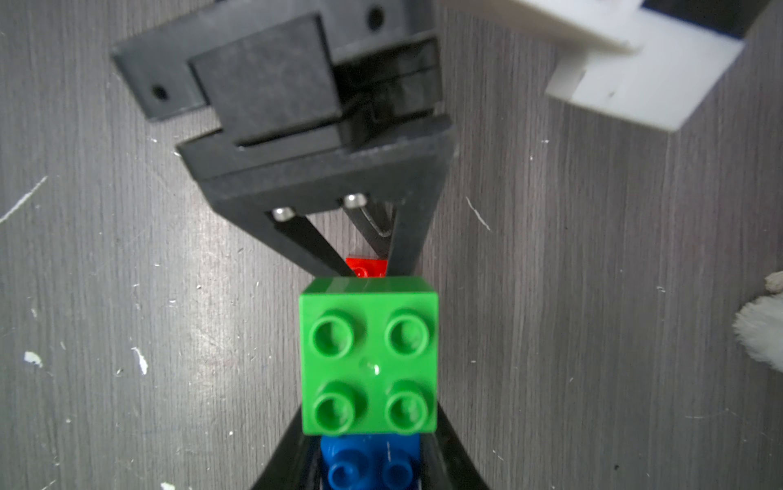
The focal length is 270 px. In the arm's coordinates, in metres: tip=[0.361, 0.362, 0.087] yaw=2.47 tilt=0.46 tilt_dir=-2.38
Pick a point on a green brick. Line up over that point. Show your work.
Green brick: at (367, 354)
Spot straight below the gripper: (381, 403)
Gap right in the picture ≈ -0.006 m
Gap up in the picture ≈ 0.026 m
Picture right, in the arm's axes = (cos(yaw), sin(yaw)) = (cos(2.47), sin(2.47)) = (-0.783, 0.622)
Picture up, in the arm's axes = (-sin(yaw), cos(yaw)) = (-0.622, -0.783)
Move = gap right · picture right + gap up · picture up = -0.006 · (-0.783, 0.622) + 0.026 · (-0.622, -0.783) = (-0.011, -0.024) m
Goal = tip + move = (0.361, 0.362) + (-0.011, -0.024) = (0.350, 0.338) m
Length of the move = √((-0.011)² + (-0.024)²) = 0.026 m
Lined up before moving (within 0.02 m)? 0.026 ≥ 0.02, so no
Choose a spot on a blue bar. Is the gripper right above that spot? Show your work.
Blue bar: at (368, 462)
Spot straight below the gripper: (381, 403)
Gap right in the picture ≈ -0.005 m
Gap up in the picture ≈ -0.008 m
Picture right, in the arm's axes = (cos(yaw), sin(yaw)) = (cos(2.47), sin(2.47)) = (-0.783, 0.622)
Picture up, in the arm's axes = (-sin(yaw), cos(yaw)) = (-0.622, -0.783)
Move = gap right · picture right + gap up · picture up = -0.005 · (-0.783, 0.622) + (-0.008) · (-0.622, -0.783) = (0.009, 0.003) m
Goal = tip + move = (0.361, 0.362) + (0.009, 0.003) = (0.370, 0.365) m
Length of the move = √(0.009² + 0.003²) = 0.009 m
Lined up (within 0.02 m)? 0.009 < 0.02, so yes
